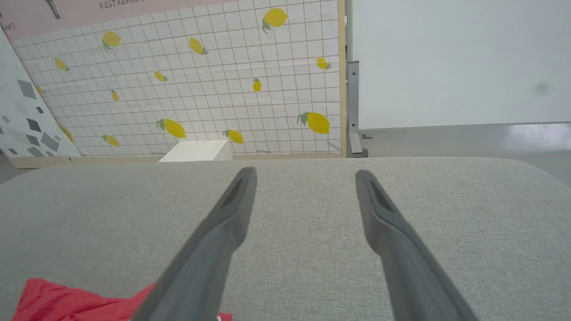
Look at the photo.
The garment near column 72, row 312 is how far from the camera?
The camera is 9.5 in from the garment near column 72, row 312.

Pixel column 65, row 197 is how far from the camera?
The camera is 17.3 in from pixel column 65, row 197.

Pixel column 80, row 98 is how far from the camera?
The camera is 42.1 in from pixel column 80, row 98.

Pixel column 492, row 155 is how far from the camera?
The camera is 38.5 in from pixel column 492, row 155.

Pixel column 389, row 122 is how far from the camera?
The camera is 43.0 in from pixel column 389, row 122.

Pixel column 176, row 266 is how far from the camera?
The camera is 2.5 in from pixel column 176, row 266.

